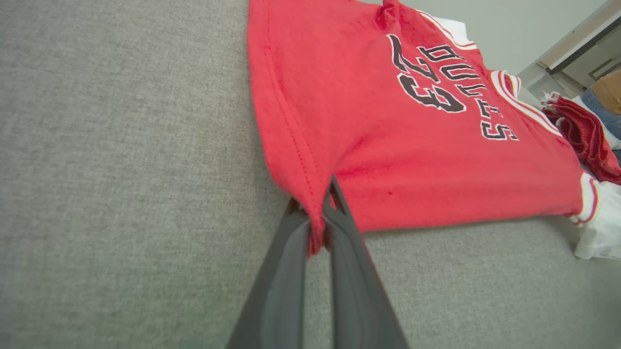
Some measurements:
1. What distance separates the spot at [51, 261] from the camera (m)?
approx. 0.080 m
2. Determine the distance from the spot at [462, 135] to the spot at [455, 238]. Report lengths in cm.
approx. 9.9 cm
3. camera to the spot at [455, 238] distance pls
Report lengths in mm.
approx. 161 mm
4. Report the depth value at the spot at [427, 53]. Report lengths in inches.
approx. 11.0 in
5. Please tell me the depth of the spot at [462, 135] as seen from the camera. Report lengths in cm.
approx. 21.0 cm
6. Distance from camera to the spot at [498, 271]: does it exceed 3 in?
yes
